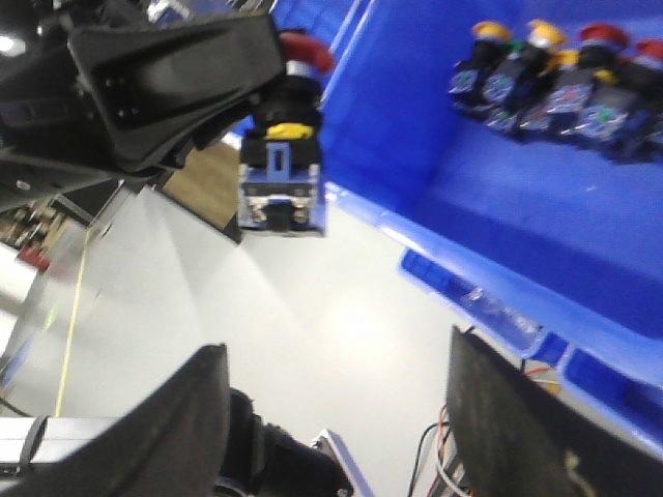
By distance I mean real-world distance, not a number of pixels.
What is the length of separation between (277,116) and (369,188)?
0.38 meters

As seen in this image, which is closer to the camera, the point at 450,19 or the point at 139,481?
the point at 139,481

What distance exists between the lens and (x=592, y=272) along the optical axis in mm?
383

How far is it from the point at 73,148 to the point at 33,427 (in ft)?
1.09

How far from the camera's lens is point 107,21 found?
0.23 metres

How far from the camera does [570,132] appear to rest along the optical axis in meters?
0.42

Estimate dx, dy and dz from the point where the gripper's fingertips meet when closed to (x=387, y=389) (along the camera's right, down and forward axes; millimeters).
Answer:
(185, 453, 1504)

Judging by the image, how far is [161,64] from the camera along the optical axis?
0.19 m

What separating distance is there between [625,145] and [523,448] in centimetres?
35.2

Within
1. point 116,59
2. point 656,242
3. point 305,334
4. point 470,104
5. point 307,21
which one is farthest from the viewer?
point 305,334

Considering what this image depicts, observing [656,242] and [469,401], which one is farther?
[656,242]

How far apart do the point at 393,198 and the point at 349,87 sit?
0.434 ft

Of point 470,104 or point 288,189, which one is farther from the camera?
point 470,104

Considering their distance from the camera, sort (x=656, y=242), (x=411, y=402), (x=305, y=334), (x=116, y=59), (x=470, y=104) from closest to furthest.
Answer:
(x=116, y=59)
(x=656, y=242)
(x=470, y=104)
(x=411, y=402)
(x=305, y=334)

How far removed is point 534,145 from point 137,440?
48.0cm

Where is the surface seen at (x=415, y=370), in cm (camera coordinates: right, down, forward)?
(27.0, 41.3, 158.0)

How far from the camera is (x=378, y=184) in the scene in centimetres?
56.5

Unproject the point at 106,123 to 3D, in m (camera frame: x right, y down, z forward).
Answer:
(-0.084, -0.043, 0.193)

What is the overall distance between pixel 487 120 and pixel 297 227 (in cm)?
42.0

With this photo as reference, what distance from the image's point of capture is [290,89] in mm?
192

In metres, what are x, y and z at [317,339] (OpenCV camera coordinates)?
(-0.044, 0.412, 2.052)

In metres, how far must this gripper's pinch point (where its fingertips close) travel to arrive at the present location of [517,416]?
0.04

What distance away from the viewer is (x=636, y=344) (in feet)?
0.59

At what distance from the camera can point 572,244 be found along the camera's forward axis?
40.7cm

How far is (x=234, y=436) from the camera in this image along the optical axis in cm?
43.0

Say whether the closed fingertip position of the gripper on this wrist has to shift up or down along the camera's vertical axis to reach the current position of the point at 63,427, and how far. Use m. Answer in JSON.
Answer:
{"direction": "down", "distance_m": 0.125}

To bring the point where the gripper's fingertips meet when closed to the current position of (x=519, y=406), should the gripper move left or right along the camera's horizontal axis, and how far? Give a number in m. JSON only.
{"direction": "right", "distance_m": 0.027}
